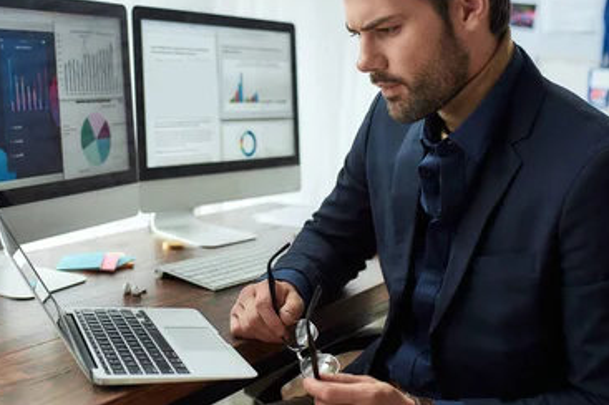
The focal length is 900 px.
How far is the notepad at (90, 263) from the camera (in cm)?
173.8
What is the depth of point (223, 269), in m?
1.72
